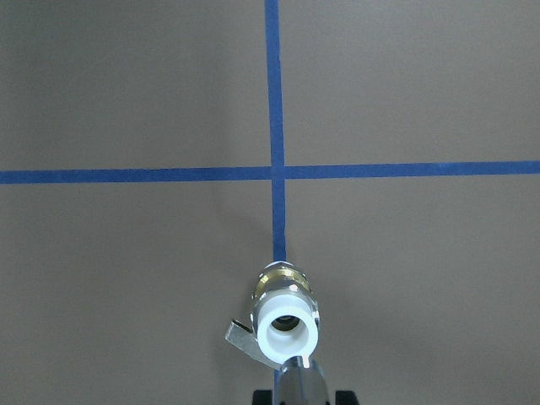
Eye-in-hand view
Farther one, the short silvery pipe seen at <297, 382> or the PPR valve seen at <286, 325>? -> PPR valve
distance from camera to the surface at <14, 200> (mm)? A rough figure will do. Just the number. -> 297
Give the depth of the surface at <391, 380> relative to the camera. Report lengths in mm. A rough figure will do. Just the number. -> 310
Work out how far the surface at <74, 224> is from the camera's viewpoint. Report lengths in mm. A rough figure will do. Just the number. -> 299
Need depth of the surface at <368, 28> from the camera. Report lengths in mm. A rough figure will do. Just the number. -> 285
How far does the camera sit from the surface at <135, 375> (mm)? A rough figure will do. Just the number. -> 310
